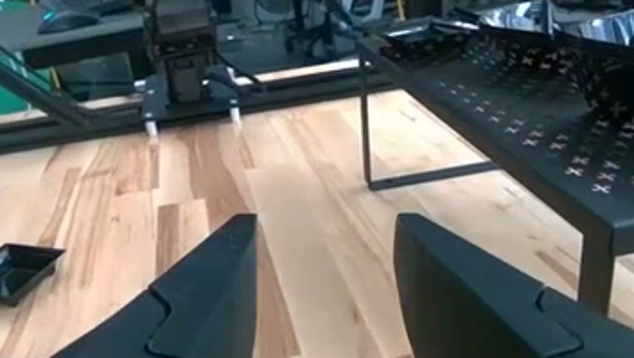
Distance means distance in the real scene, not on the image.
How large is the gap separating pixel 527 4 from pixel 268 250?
0.252 meters

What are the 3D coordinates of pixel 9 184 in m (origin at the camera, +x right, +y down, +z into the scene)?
(-0.332, 0.006, 0.610)

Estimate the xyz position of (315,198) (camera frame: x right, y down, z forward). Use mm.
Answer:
(-2, 17, 527)

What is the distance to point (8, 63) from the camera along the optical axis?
68.1cm

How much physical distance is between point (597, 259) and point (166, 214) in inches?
15.43

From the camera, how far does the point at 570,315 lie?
0.070m

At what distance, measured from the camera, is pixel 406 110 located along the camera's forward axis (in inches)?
28.15

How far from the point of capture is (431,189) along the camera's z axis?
1.718 ft

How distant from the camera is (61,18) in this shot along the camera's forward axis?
3.804 feet

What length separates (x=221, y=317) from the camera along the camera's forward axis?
71 millimetres

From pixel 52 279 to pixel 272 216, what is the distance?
0.592ft

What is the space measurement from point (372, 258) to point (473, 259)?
352mm

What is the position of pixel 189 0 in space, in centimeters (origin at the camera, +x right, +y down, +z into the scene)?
(-14.9, -20.8, 66.3)

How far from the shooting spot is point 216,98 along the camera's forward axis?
75.1cm

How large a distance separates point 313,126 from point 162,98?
220mm

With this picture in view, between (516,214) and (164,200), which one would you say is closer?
(516,214)

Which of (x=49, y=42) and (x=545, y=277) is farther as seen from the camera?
(x=49, y=42)

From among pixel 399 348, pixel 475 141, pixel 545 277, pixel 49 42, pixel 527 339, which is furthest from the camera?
pixel 49 42

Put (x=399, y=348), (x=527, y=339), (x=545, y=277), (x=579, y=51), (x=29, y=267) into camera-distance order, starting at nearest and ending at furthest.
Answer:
(x=527, y=339)
(x=579, y=51)
(x=399, y=348)
(x=545, y=277)
(x=29, y=267)

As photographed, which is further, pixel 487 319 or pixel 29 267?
pixel 29 267

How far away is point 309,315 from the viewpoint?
0.380 metres

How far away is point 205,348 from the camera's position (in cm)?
6.4

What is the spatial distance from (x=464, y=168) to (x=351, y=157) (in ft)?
0.375
